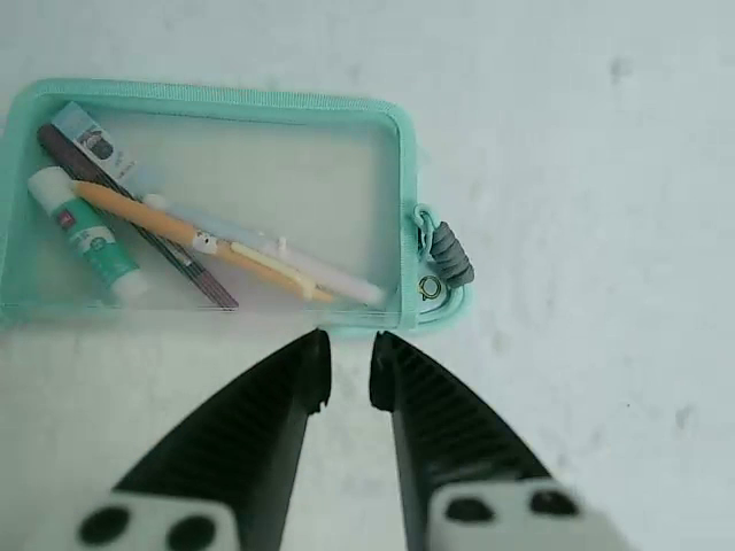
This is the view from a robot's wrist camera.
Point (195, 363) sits 296mm from the camera.
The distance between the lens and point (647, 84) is 337mm.
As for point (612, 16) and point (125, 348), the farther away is point (612, 16).
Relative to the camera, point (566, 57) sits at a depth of 331mm.
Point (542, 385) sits 309mm from the camera.
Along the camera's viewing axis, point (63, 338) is 297mm out.
